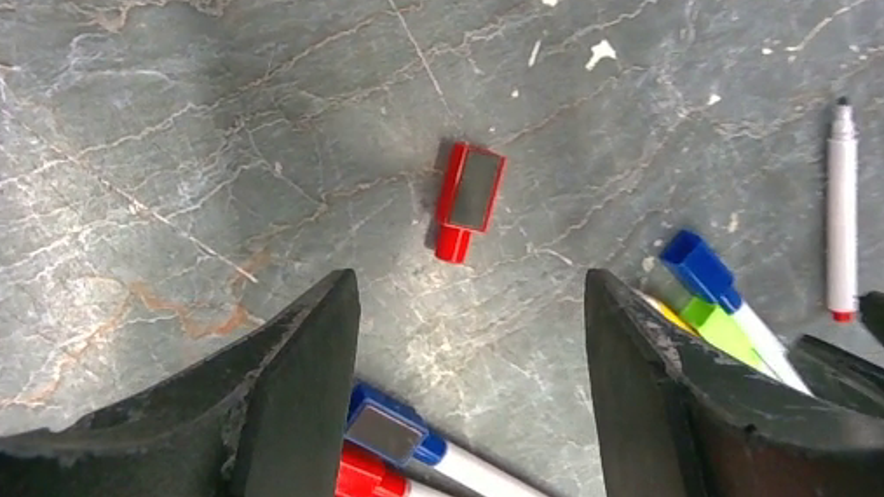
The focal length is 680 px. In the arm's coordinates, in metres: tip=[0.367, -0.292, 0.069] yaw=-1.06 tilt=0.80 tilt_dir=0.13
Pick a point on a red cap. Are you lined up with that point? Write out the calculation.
Red cap: pixel (367, 480)
Going straight down, the gripper lands at: (405, 237)
Gap right in the picture ≈ -0.015 m
Gap up in the picture ≈ -0.068 m
Picture right, in the arm's axes = (cos(yaw), sin(yaw)) = (cos(-1.06), sin(-1.06)) = (0.489, -0.872)
Picture up, in the arm's axes = (-sin(yaw), cos(yaw)) = (0.872, 0.489)
Move = gap right × picture right + gap up × picture up = -0.015 × (0.489, -0.872) + (-0.068) × (0.872, 0.489) = (-0.067, -0.020) m
Goal = tip + move = (0.367, -0.292) + (-0.067, -0.020) = (0.300, -0.312) m
Length of the move = √((-0.067)² + (-0.020)²) = 0.070 m
Lined up (within 0.02 m)? 0.070 ≥ 0.02, so no
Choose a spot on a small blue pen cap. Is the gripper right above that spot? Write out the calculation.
Small blue pen cap: pixel (687, 257)
Going straight down, the gripper lands at: (405, 237)
Gap right in the picture ≈ 0.091 m
Gap up in the picture ≈ -0.012 m
Picture right, in the arm's axes = (cos(yaw), sin(yaw)) = (cos(-1.06), sin(-1.06)) = (0.489, -0.872)
Picture up, in the arm's axes = (-sin(yaw), cos(yaw)) = (0.872, 0.489)
Move = gap right × picture right + gap up × picture up = 0.091 × (0.489, -0.872) + (-0.012) × (0.872, 0.489) = (0.034, -0.085) m
Goal = tip + move = (0.367, -0.292) + (0.034, -0.085) = (0.401, -0.377) m
Length of the move = √(0.034² + (-0.085)²) = 0.092 m
Lined up (within 0.02 m)? 0.092 ≥ 0.02, so no
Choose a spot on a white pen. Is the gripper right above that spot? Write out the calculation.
White pen: pixel (843, 135)
Going straight down, the gripper lands at: (405, 237)
Gap right in the picture ≈ 0.160 m
Gap up in the picture ≈ 0.025 m
Picture right, in the arm's axes = (cos(yaw), sin(yaw)) = (cos(-1.06), sin(-1.06)) = (0.489, -0.872)
Picture up, in the arm's axes = (-sin(yaw), cos(yaw)) = (0.872, 0.489)
Move = gap right × picture right + gap up × picture up = 0.160 × (0.489, -0.872) + 0.025 × (0.872, 0.489) = (0.100, -0.127) m
Goal = tip + move = (0.367, -0.292) + (0.100, -0.127) = (0.467, -0.419) m
Length of the move = √(0.100² + (-0.127)²) = 0.162 m
Lined up (within 0.02 m)? 0.162 ≥ 0.02, so no
